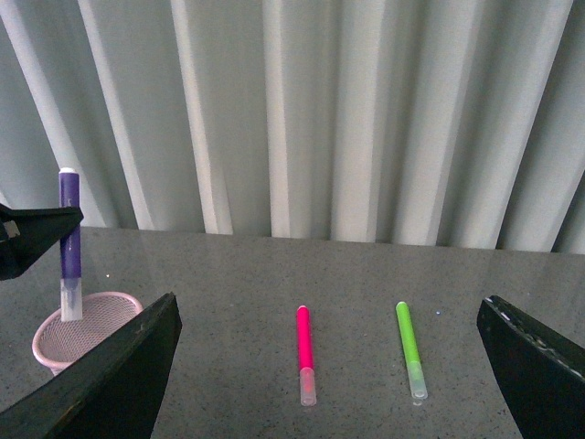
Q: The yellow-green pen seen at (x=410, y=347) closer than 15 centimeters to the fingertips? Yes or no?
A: No
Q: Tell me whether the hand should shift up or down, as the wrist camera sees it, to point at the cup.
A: Down
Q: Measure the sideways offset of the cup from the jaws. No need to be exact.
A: 22 centimeters left
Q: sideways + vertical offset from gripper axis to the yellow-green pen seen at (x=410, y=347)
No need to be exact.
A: 13 centimeters right / 26 centimeters down
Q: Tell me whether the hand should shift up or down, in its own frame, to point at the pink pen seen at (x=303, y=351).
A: Down
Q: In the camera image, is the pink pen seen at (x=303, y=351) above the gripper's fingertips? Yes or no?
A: No
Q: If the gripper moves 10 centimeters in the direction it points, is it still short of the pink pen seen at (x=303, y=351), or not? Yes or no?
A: Yes
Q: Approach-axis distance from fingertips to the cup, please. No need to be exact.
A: 15 centimeters
